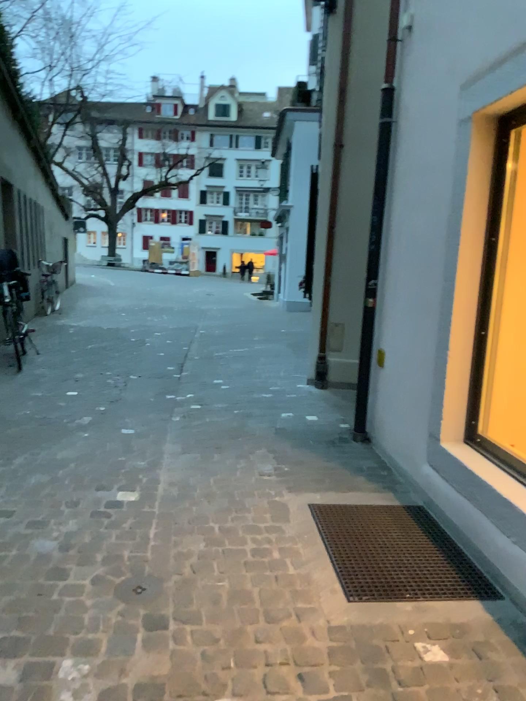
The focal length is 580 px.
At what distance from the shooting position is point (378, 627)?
210cm

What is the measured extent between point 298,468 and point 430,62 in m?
2.60

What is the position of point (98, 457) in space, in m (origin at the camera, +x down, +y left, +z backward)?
(0.72, 1.03, -3.64)

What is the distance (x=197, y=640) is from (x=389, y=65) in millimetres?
3960

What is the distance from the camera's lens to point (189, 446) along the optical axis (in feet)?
13.1

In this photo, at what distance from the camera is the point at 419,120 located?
370cm

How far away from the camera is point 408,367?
3.59 m

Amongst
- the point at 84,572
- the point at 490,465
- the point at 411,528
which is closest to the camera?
the point at 84,572

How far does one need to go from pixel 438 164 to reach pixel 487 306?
2.93 ft

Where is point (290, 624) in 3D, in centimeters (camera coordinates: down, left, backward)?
(102, -10, -209)

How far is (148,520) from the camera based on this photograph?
2.83 metres

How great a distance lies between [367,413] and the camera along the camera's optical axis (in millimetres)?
4371

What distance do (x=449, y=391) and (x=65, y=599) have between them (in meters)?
2.13

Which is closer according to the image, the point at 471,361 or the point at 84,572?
the point at 84,572

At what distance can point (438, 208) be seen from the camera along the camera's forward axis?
3.24 meters

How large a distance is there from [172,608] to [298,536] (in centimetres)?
81

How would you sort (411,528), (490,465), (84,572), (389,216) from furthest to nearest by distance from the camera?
(389,216) > (411,528) > (490,465) > (84,572)

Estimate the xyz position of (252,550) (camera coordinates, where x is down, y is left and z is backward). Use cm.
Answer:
(94, 4, -261)

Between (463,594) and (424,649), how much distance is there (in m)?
0.43

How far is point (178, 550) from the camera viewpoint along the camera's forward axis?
8.40 feet

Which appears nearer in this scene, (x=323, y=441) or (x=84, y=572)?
(x=84, y=572)

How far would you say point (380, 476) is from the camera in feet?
12.0
